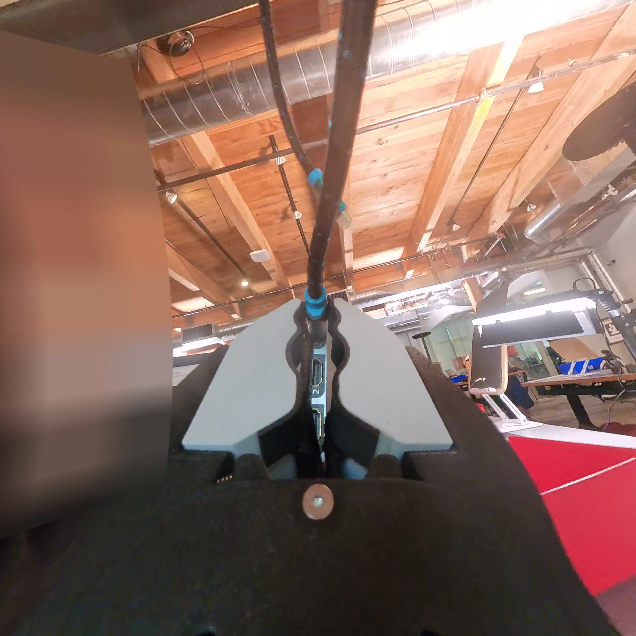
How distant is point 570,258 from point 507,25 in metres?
4.819

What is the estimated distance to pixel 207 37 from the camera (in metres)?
1.819

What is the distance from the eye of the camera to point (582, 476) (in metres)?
0.397

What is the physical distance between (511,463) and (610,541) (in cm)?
40.1

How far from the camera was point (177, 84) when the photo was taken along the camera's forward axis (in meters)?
1.470

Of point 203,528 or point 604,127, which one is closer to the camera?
point 203,528

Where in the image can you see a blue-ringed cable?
(330, 192)

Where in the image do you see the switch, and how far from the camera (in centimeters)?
[318, 375], 14.5 centimeters

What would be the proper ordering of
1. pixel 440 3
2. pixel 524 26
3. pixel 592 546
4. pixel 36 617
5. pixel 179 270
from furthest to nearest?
1. pixel 179 270
2. pixel 524 26
3. pixel 440 3
4. pixel 592 546
5. pixel 36 617

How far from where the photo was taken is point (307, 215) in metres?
3.749

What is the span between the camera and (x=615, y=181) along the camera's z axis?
3.233 m

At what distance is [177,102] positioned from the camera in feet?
4.862

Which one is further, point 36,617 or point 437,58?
point 437,58

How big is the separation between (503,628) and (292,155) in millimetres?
3313

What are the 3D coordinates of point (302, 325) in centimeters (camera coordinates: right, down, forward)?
(-0.7, 0.3, 12.3)

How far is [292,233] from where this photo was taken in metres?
4.037

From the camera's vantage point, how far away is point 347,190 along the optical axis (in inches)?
116.07

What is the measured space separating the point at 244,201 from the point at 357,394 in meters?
3.582

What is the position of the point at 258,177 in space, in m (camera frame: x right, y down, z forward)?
(-0.667, -1.570, 2.979)
